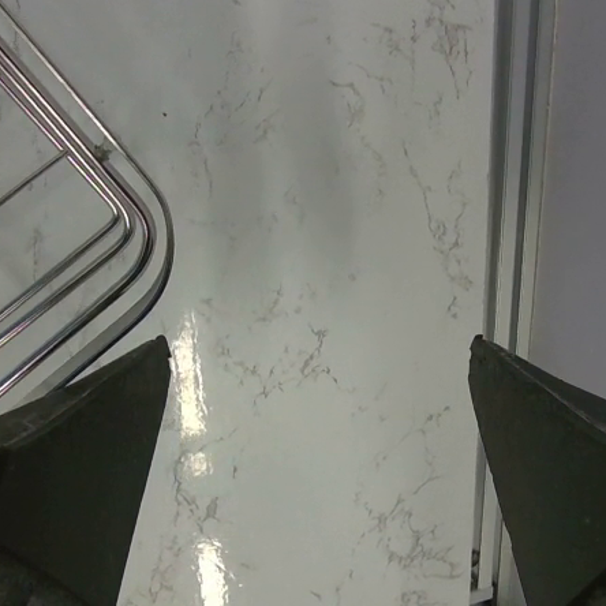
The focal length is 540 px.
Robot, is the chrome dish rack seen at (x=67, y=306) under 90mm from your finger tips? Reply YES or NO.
NO
